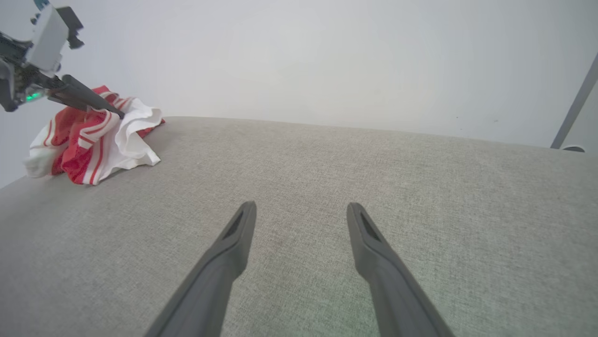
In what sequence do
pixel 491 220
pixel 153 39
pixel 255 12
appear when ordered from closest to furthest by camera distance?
pixel 491 220 < pixel 255 12 < pixel 153 39

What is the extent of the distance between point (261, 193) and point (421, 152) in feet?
0.587

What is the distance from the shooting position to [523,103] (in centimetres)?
39.7

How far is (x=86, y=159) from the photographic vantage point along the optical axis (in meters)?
0.312

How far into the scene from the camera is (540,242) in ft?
0.476

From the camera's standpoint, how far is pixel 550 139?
0.406 meters

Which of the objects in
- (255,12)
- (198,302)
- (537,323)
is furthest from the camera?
(255,12)

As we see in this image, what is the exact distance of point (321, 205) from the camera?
198 millimetres

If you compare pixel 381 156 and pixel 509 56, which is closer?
pixel 381 156

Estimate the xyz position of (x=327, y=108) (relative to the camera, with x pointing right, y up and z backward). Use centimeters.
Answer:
(7.5, 14.1, -56.2)

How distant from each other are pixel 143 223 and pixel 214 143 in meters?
0.153

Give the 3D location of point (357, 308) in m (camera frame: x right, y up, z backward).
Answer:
(0.034, -0.080, -0.129)

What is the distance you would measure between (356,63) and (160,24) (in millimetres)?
534

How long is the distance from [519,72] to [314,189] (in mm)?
438

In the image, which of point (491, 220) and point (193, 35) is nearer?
point (491, 220)

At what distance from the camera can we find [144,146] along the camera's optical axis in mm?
317

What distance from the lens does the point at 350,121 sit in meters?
0.552

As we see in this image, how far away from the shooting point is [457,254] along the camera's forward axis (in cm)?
14.6

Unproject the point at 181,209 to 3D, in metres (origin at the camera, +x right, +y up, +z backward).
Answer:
(-0.110, -0.041, -0.219)

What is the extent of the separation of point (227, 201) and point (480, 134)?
0.502 m

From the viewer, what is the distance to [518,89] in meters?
0.390

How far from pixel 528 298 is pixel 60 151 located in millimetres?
534

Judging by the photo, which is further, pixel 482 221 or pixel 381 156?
pixel 381 156
